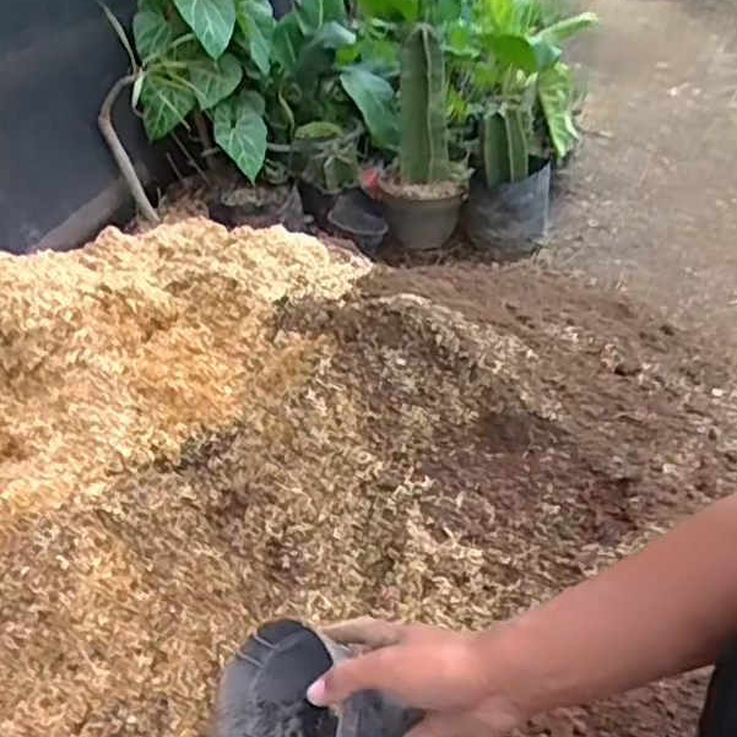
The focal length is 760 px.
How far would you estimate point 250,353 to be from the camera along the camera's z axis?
872 millimetres

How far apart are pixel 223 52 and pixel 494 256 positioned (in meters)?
0.705

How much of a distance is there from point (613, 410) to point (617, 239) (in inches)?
32.76

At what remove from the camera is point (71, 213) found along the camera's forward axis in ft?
4.456

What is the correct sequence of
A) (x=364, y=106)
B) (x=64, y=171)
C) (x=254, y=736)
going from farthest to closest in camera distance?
(x=364, y=106), (x=64, y=171), (x=254, y=736)

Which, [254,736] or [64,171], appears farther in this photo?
[64,171]

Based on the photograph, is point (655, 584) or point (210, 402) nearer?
point (655, 584)

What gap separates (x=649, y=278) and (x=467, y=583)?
3.035 feet

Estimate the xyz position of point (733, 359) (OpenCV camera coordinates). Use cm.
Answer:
(59.5, -1.4, 122.9)

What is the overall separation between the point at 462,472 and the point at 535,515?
0.088 meters

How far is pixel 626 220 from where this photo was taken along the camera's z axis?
67.21 inches

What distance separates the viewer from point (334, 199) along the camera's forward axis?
1.615m

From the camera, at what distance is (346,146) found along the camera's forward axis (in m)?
1.615

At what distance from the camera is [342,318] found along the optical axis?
2.784 ft

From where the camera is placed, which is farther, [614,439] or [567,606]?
[614,439]

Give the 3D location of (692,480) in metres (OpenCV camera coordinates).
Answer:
(0.362, 0.125, 0.841)

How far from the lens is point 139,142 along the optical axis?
5.007 ft

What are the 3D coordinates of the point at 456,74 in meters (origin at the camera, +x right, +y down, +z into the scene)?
(0.189, -0.629, 1.641)

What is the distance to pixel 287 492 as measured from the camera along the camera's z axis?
2.593 feet

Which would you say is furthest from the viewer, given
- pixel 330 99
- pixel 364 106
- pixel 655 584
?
pixel 330 99

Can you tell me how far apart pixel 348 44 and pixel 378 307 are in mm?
962

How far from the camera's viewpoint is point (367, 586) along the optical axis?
29.82 inches

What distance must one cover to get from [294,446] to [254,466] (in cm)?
4.7
